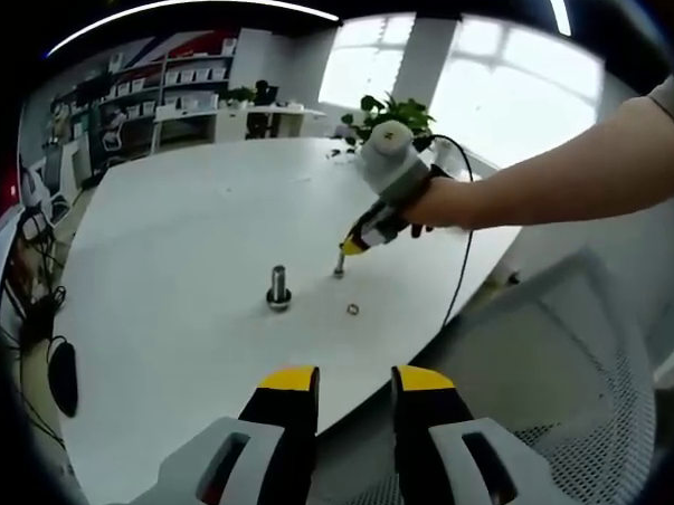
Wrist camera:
nearer the camera? the white table @ (180, 326) or the potted plant @ (395, 112) -> the white table
The metal threaded stud @ (278, 287): less than 0.13 m from camera? -> no
camera to pixel (335, 459) distance pls
(in m) -> 0.180 m
Compared with pixel (496, 235), is pixel (382, 384) farther from the camera? -> no
